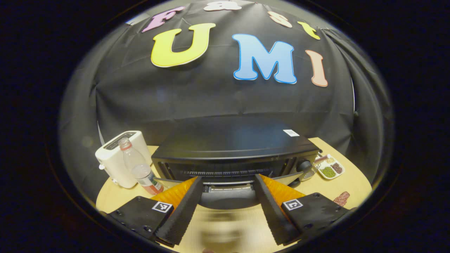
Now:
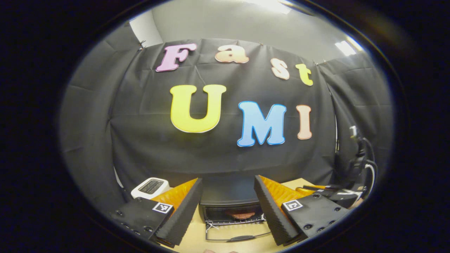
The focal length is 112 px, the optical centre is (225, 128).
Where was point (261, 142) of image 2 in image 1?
[266, 77]
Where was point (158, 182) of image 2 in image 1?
[130, 135]
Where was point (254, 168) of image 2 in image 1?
[259, 112]
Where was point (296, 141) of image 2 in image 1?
[310, 86]
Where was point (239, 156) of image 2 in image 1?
[238, 94]
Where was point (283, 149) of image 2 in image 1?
[295, 92]
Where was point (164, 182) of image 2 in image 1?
[136, 132]
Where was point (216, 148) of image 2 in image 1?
[205, 84]
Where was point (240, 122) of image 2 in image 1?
[236, 52]
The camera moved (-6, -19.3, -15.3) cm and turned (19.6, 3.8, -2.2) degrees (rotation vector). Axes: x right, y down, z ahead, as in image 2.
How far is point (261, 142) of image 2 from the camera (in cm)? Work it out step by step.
Match in image 1: (266, 77)
Lens distortion: too large to triangulate
Depth by eye ≈ 68.8 cm
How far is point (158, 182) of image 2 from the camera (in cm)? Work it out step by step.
Match in image 1: (130, 135)
Lens distortion: too large to triangulate
Depth by eye ≈ 43.6 cm
